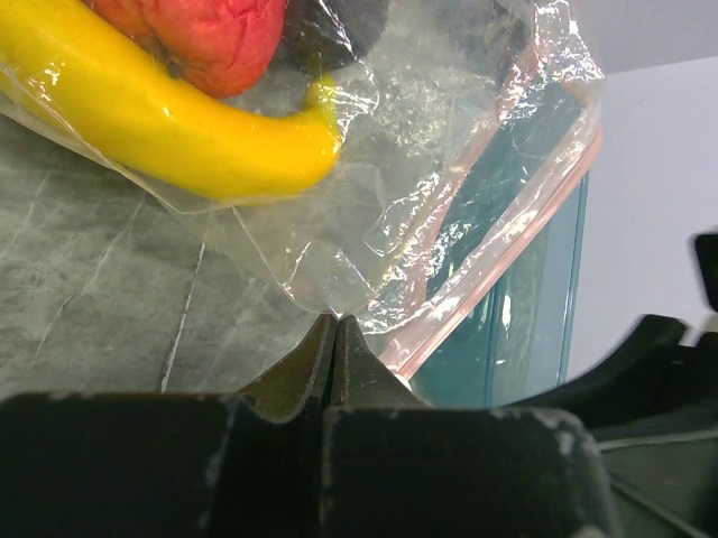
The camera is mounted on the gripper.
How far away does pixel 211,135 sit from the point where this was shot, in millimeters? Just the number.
148

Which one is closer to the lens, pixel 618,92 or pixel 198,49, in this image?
pixel 198,49

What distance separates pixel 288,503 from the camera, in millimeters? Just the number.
61

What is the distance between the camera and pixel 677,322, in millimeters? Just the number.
195

